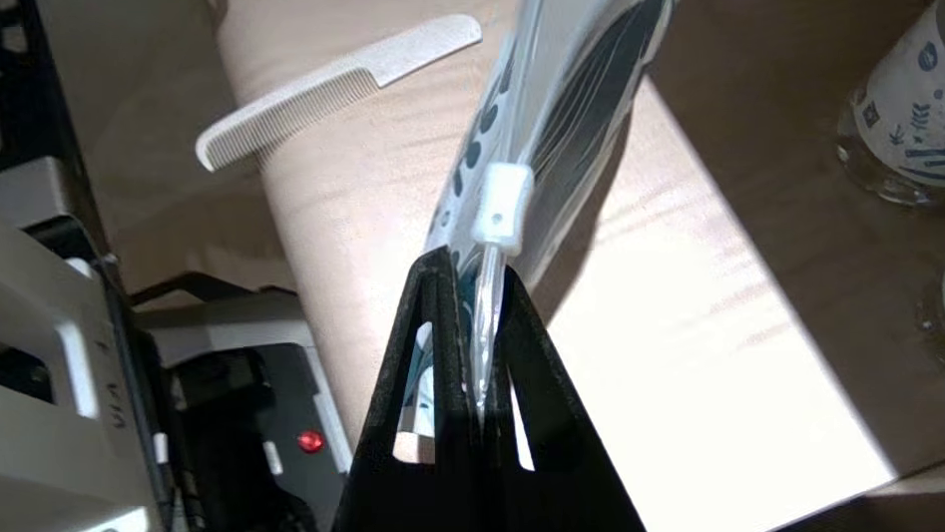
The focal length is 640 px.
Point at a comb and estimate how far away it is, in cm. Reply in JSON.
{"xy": [289, 109], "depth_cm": 34.1}
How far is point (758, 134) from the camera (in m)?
0.314
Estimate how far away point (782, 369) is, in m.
0.275
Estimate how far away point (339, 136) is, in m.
0.336
